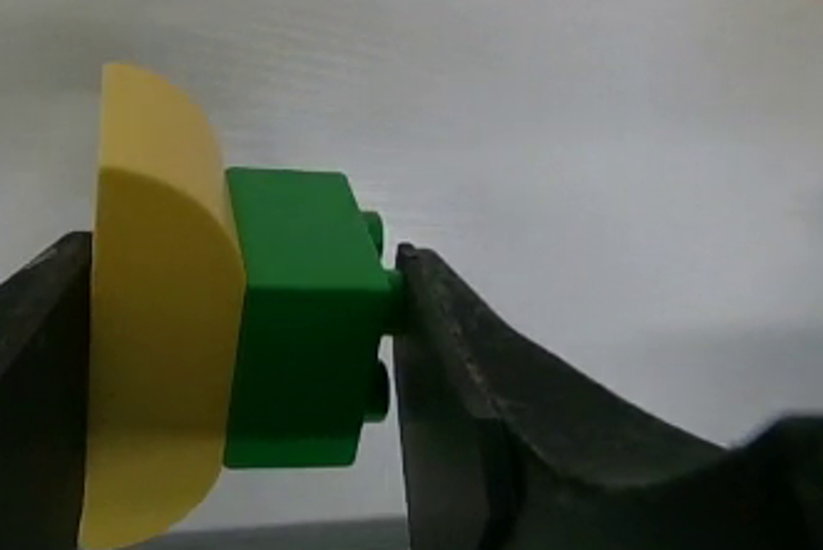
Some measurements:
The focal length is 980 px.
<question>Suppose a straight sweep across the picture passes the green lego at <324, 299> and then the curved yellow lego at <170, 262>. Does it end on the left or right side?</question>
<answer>left</answer>
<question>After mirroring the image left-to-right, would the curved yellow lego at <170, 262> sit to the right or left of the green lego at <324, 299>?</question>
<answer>right</answer>
